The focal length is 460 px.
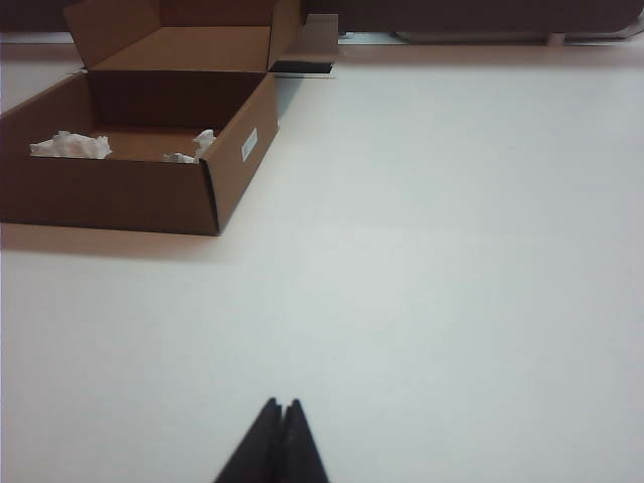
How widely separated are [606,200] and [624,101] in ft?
0.740

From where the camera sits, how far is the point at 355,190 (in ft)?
1.261

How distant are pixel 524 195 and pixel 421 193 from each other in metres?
0.082

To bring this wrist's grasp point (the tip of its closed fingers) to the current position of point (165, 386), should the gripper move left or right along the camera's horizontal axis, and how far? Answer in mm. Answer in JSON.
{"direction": "left", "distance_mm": 75}

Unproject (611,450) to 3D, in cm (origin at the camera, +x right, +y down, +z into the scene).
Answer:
(12.7, 9.4, 20.5)

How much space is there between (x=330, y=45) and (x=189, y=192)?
0.460m

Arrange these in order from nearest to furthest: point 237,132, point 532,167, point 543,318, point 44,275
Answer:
point 543,318
point 44,275
point 237,132
point 532,167

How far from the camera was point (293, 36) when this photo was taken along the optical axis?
54.4cm

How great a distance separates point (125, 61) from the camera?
0.492m

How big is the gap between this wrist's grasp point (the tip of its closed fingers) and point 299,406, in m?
0.124

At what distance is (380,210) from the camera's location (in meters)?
0.360

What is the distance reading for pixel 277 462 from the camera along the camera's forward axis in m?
0.091

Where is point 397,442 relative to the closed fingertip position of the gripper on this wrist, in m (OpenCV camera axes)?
(0.041, 0.056, 0.116)

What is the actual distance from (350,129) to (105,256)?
27.1 centimetres

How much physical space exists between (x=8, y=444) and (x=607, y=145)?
50.2cm

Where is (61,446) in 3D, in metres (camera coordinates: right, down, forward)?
(-0.125, 0.097, 0.215)

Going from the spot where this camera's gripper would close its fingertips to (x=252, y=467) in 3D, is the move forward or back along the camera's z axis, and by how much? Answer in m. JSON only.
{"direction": "back", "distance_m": 0.019}

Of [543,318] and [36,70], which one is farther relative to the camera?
[36,70]

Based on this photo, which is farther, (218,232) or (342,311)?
(218,232)

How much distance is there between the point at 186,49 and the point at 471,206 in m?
0.368

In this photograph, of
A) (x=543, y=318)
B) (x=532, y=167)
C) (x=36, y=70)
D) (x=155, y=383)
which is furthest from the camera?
(x=36, y=70)

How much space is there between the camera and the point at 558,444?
208 millimetres

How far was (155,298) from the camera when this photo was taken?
0.953 feet

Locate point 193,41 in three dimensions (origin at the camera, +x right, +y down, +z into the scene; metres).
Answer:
(-0.159, -0.236, 0.546)

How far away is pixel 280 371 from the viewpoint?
24.4 cm

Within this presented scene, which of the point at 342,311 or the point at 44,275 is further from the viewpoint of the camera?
the point at 44,275

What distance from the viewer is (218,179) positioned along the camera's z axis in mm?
326
